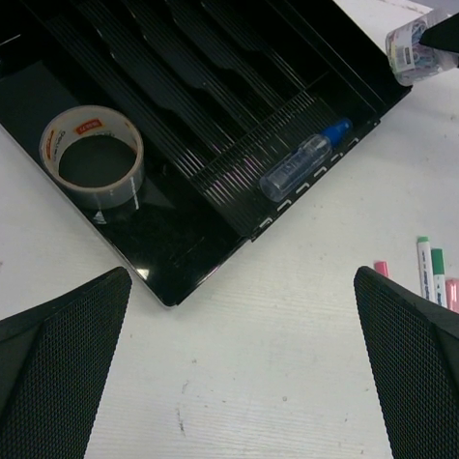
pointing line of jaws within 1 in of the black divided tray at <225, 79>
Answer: Nope.
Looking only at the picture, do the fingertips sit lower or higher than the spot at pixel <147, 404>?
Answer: In the picture, the fingertips appear higher than the spot at pixel <147, 404>.
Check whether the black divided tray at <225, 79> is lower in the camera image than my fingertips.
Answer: Nope.
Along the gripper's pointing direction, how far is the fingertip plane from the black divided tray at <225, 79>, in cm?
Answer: 32.3 cm ahead.
